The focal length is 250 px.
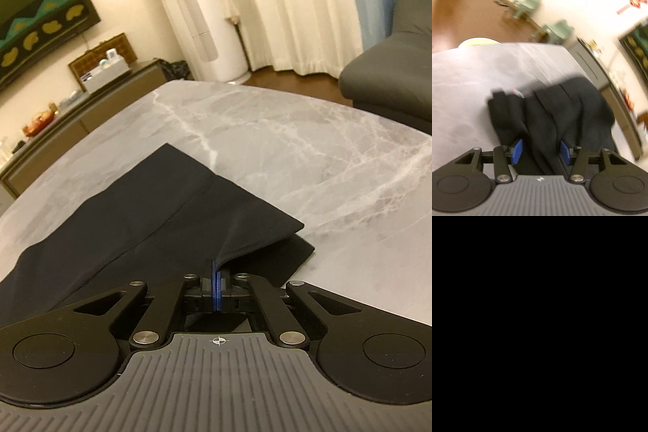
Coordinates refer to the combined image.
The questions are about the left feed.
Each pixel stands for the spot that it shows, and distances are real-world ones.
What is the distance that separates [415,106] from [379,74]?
0.425 feet

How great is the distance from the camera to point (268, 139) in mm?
263

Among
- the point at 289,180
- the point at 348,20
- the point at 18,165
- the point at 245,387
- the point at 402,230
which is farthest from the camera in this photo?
the point at 18,165

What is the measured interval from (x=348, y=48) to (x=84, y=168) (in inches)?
56.57

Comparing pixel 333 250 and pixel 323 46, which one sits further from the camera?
pixel 323 46

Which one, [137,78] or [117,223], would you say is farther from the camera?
[137,78]

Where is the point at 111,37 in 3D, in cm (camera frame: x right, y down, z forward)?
(-75.0, -125.8, 130.7)

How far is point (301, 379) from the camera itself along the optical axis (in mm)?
45

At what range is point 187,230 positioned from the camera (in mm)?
189

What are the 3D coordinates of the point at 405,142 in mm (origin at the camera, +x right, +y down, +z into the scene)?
(191, -74, 190)

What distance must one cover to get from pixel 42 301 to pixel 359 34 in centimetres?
156.5

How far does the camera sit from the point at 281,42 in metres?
1.346

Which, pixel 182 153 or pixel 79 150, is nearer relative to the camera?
pixel 182 153

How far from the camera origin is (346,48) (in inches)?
40.25

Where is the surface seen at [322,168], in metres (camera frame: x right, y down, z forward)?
(0.096, -0.043, 0.207)

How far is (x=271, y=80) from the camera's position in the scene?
4.961 feet

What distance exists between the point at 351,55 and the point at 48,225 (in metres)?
1.549

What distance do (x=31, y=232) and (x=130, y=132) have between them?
0.251 metres

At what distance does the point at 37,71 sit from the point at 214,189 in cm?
176.3

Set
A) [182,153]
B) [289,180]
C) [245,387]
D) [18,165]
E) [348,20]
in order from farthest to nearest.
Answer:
[18,165] > [348,20] > [182,153] > [289,180] > [245,387]

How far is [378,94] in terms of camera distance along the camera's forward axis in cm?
48.5

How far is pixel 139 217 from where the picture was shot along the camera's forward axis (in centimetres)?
23.8

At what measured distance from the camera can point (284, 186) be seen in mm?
209
